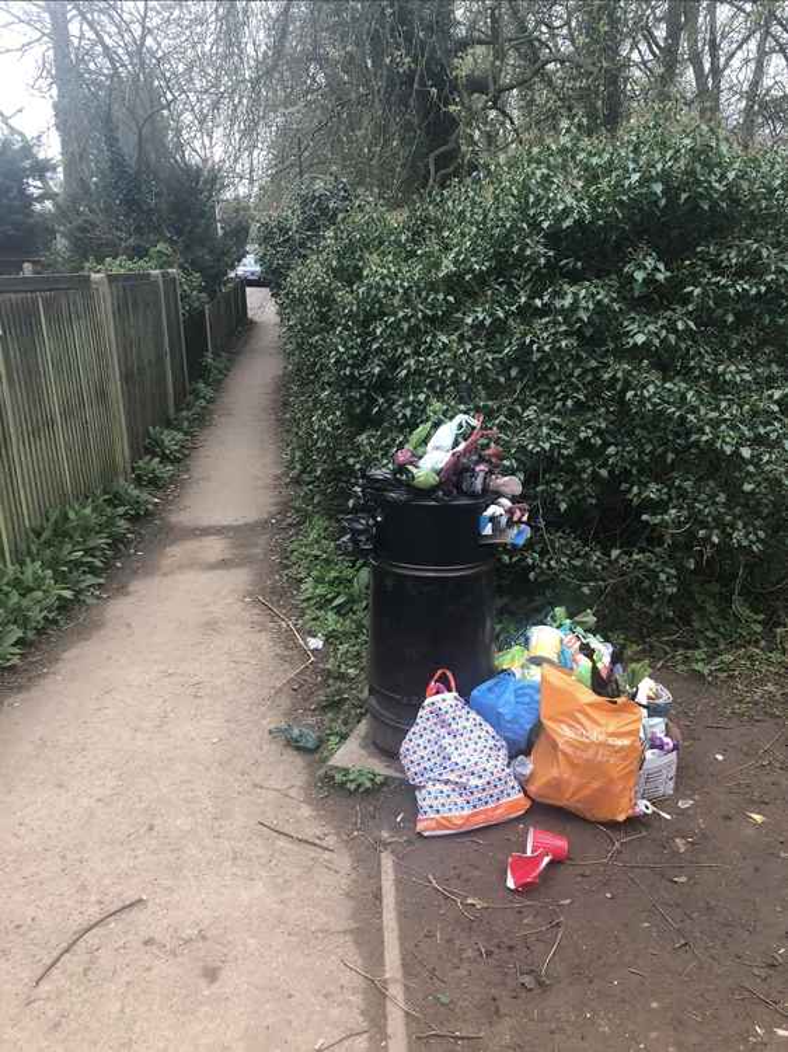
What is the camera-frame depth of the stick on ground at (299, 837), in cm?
334.4
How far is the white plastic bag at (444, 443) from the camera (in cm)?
362.9
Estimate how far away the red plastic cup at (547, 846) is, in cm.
314.6
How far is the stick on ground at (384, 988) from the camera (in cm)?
260.0
